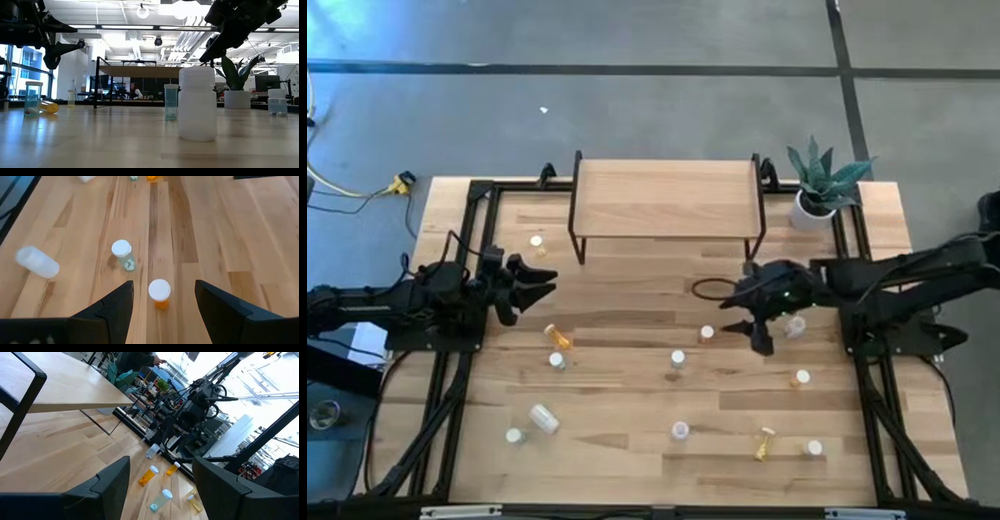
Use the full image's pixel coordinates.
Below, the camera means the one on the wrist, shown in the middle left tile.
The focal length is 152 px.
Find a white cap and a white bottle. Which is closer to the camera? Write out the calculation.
White cap: at (159, 292), depth ≈ 17.9 cm
White bottle: at (38, 262), depth ≈ 23.0 cm
Comparison: 17.9 < 23.0
Closer to the camera: white cap
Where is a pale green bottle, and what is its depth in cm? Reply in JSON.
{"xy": [124, 254], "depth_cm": 20.9}
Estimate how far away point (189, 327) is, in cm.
21.3
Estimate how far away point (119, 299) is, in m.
0.074
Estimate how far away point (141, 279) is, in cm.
25.2
